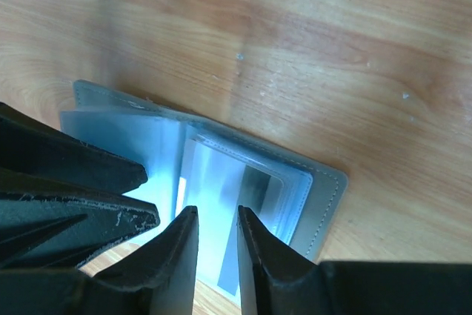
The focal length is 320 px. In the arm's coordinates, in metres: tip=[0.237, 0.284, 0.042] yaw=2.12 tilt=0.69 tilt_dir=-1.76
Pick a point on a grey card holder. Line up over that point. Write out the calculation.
Grey card holder: at (216, 170)
Where the gripper would land: (227, 195)
Gap right in the image ≈ -0.007 m
Gap up in the image ≈ 0.012 m
Image right, in the arm's axes = (cos(yaw), sin(yaw)) = (cos(2.12), sin(2.12)) = (-0.522, 0.853)
Image up, in the arm's axes = (-sin(yaw), cos(yaw)) = (-0.853, -0.522)
Move = gap right · image right + gap up · image up = -0.007 · (-0.522, 0.853) + 0.012 · (-0.853, -0.522) = (-0.007, -0.012) m
Target = tip + move = (0.237, 0.284) + (-0.007, -0.012) = (0.230, 0.272) m
Distance to move = √((-0.007)² + (-0.012)²) = 0.014 m
Already lined up (within 0.02 m)? 0.014 < 0.02, so yes
